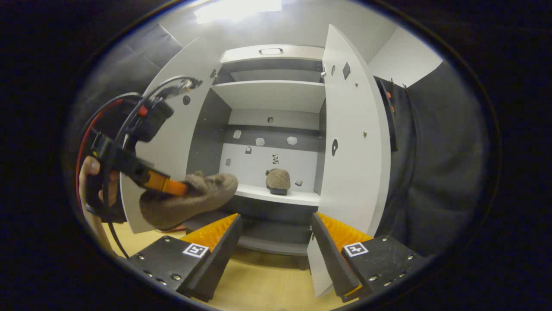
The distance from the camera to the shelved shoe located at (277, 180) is 421 mm.
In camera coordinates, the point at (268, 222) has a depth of 566 mm.
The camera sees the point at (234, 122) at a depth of 718 mm.
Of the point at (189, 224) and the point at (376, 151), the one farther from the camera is the point at (189, 224).
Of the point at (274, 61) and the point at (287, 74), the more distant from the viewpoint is the point at (287, 74).
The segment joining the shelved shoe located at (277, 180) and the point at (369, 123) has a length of 327 mm.
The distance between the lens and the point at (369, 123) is 142 mm.
